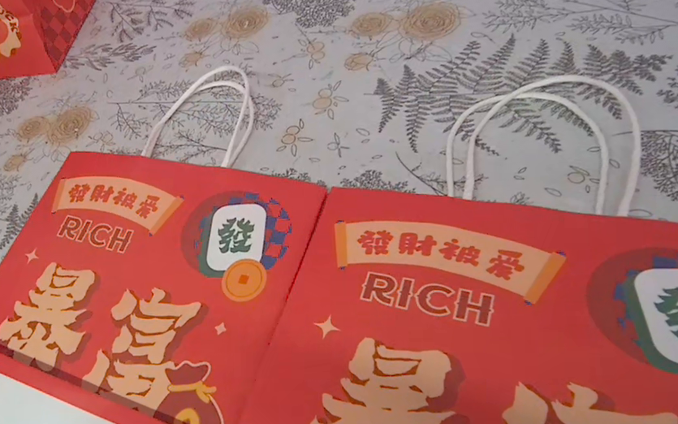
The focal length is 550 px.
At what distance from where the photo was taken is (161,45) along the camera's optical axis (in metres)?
0.484

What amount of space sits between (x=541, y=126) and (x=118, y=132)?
28.9 centimetres

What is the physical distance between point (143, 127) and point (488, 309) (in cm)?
27.8

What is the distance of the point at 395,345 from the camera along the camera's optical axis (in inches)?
11.16

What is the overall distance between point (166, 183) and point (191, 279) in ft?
0.261

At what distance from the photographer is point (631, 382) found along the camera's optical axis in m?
0.270

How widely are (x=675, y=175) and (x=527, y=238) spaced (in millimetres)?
84

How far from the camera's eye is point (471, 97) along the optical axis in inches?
15.60

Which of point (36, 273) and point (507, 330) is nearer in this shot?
point (507, 330)

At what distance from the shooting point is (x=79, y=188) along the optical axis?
0.371 metres

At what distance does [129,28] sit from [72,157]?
173mm

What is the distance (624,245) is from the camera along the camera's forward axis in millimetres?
311

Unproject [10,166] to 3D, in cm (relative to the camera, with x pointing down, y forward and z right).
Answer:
(-3.9, 41.1, -27.5)

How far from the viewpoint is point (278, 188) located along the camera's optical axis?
0.355 m

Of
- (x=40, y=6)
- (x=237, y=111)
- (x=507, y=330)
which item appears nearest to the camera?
(x=507, y=330)

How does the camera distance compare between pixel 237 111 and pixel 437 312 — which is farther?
pixel 237 111

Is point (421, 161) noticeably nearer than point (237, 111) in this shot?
Yes

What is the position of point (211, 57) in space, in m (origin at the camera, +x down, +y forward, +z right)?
(-0.123, 0.463, -0.109)

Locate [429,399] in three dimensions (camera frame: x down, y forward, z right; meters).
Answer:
(0.080, 0.267, 0.038)

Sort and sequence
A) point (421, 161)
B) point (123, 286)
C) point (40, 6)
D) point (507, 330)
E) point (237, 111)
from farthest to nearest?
point (40, 6), point (237, 111), point (421, 161), point (123, 286), point (507, 330)

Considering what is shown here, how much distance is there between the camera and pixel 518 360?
277 millimetres

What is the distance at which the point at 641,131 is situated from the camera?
36.6 centimetres

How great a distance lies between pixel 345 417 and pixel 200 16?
374 mm
